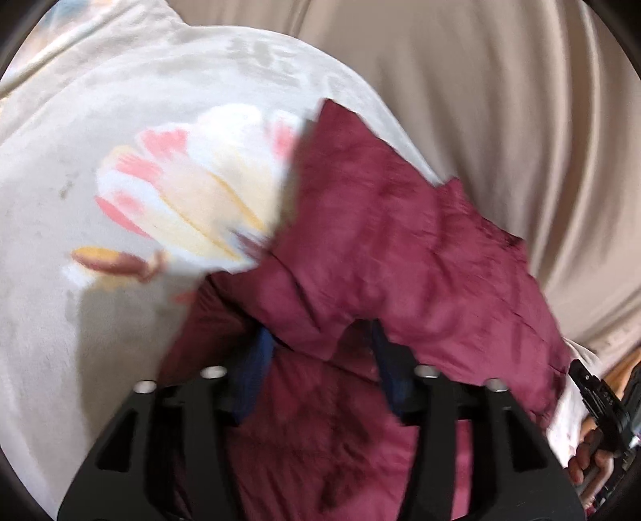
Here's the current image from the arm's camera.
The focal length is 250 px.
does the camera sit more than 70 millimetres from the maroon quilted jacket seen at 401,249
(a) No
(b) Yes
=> b
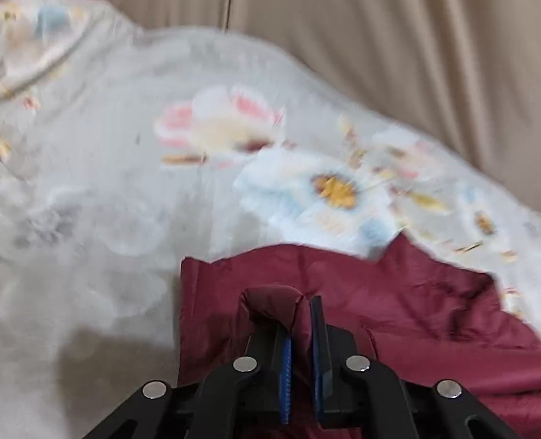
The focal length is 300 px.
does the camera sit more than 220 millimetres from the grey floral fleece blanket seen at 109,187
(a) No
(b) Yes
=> b
